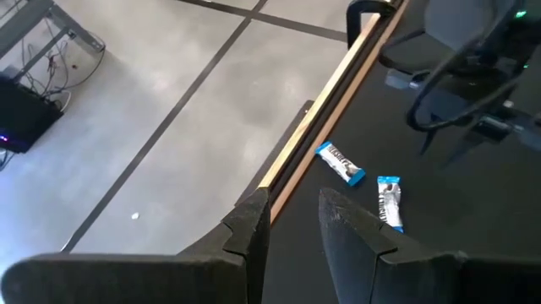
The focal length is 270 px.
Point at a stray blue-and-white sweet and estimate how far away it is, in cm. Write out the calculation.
Pixel: (350, 172)
Endpoints: (320, 145), (359, 180)
Size in the image = √((359 - 320)² + (180 - 145)²) = 52 px
Actual size ≈ 9.2 cm
Depth = focal length × actual size / size in the image = 270 × 9.2 / 52 = 47.8 cm
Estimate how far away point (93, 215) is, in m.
1.74
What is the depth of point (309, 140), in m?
0.51
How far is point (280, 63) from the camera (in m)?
1.79
